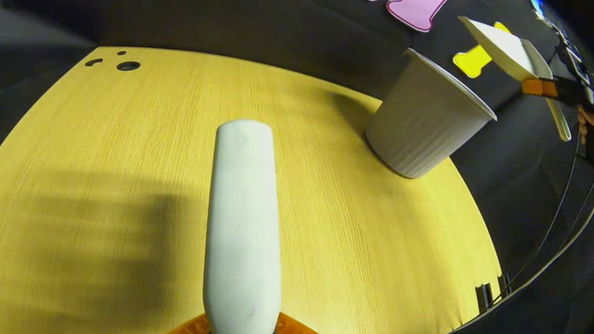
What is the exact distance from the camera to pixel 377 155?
0.543 m

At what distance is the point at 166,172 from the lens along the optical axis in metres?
0.305

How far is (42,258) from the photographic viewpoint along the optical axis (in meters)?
0.155

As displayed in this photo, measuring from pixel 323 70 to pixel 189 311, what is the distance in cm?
69.0

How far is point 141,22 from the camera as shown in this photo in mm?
433

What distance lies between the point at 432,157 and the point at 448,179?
238 mm

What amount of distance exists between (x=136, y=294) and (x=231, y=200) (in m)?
0.191

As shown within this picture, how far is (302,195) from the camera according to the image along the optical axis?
374 mm

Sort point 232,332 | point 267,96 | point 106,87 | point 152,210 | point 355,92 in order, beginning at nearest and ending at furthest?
point 232,332
point 152,210
point 106,87
point 267,96
point 355,92

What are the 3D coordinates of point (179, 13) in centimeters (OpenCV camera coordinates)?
(-23.0, -41.0, 43.4)

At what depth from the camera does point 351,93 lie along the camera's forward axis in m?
0.735

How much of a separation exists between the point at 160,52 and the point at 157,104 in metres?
0.278

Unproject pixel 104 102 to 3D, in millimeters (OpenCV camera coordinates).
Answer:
(-329, -147, 347)

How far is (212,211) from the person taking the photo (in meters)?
0.117

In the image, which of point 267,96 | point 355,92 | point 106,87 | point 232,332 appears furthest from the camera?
point 355,92

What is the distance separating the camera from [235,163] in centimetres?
13.3

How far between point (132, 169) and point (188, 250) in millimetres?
149

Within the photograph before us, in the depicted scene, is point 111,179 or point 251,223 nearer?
point 251,223

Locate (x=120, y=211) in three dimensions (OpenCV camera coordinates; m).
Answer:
(-0.204, 0.055, 0.241)

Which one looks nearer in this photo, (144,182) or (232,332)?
(232,332)

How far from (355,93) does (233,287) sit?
0.754 m

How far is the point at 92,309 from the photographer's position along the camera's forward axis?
0.152 meters

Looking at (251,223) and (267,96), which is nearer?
(251,223)
